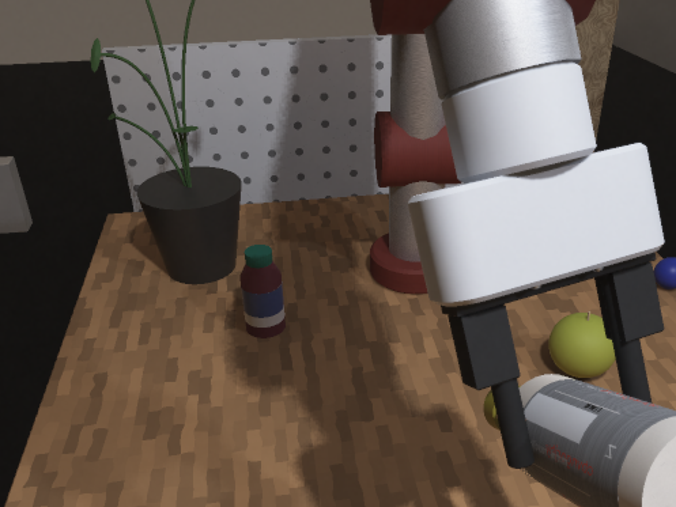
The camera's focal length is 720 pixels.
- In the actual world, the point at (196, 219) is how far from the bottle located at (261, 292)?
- I'd say 140 millimetres.
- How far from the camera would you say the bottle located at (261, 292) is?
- Around 790 millimetres.
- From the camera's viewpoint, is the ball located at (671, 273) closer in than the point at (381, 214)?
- Yes.
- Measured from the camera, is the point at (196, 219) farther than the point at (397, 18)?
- Yes.
